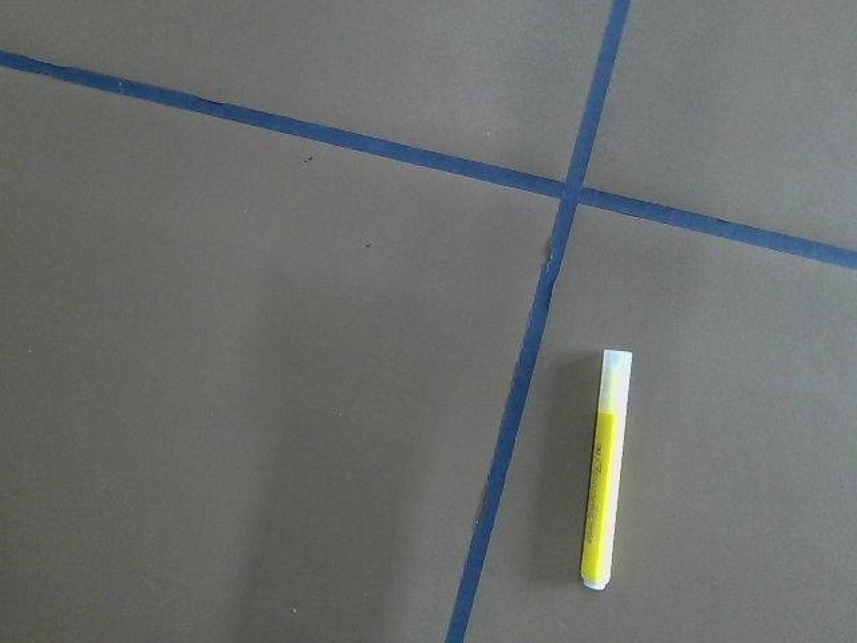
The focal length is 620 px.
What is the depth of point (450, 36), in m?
0.38
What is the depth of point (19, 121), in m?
0.40
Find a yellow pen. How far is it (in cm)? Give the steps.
Location: (604, 470)
Endpoints: (593, 588), (617, 351)
Size in pixels = √((617 - 593)² + (588 - 351)²) = 238 px
Real size ≈ 13.3 cm
Depth = focal length · real size / size in pixels = 620 · 13.3 / 238 = 34.6 cm
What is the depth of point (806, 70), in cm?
36.4
